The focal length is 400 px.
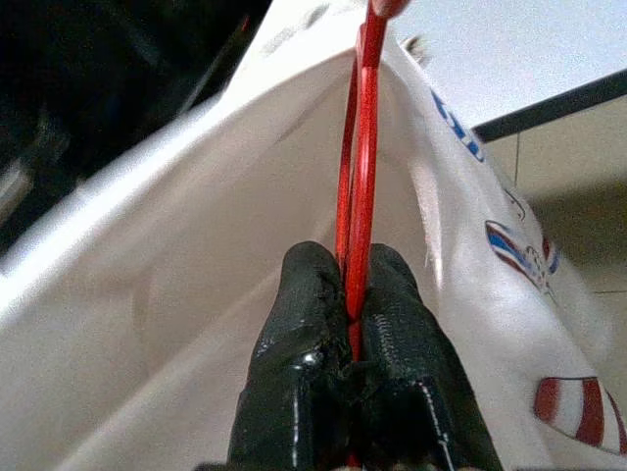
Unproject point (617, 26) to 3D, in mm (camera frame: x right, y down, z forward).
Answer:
(169, -117, 218)

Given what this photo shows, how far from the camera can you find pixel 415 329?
6.4 centimetres

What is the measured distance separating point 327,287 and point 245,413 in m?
0.024

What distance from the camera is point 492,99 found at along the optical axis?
0.834ft

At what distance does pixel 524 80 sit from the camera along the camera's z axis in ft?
0.798

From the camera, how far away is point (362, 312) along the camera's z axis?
2.67 inches

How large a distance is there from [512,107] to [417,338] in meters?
0.224

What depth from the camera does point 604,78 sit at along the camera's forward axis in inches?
8.02

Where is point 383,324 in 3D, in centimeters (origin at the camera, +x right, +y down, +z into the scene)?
(1.2, 1.4, 6.4)

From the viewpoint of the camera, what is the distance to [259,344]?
65mm

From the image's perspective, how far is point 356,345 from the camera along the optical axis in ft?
0.215

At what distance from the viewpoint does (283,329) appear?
0.208 feet

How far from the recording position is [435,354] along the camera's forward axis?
0.201 feet

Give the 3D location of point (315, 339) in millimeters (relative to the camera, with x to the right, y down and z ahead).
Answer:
(1, 15, 60)
